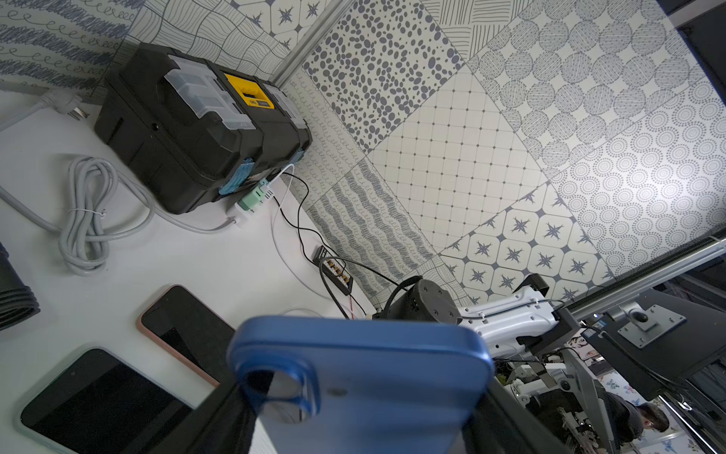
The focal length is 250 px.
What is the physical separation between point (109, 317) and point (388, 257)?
656mm

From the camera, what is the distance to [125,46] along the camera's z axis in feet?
1.460

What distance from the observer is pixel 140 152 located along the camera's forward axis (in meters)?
0.411

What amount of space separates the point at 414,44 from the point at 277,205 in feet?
1.839

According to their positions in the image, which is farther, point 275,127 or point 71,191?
point 275,127

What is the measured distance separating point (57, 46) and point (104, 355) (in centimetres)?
43.8

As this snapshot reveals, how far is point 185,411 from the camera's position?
302 mm

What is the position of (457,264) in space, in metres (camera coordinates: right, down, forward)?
(0.303, 0.124, 0.778)

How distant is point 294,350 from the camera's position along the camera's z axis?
0.065m

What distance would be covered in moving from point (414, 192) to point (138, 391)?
2.241 feet

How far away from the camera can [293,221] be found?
739mm

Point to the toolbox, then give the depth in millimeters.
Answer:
(197, 126), 379 millimeters

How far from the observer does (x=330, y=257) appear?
75.9cm

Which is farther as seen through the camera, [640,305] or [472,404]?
[640,305]

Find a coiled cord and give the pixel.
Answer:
[86, 220]

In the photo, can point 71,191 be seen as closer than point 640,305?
Yes

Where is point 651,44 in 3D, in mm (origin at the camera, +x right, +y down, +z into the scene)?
(652, -368, 564)

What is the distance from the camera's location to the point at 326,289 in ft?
2.217

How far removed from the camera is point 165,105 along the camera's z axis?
0.379 m

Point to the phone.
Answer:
[361, 373]
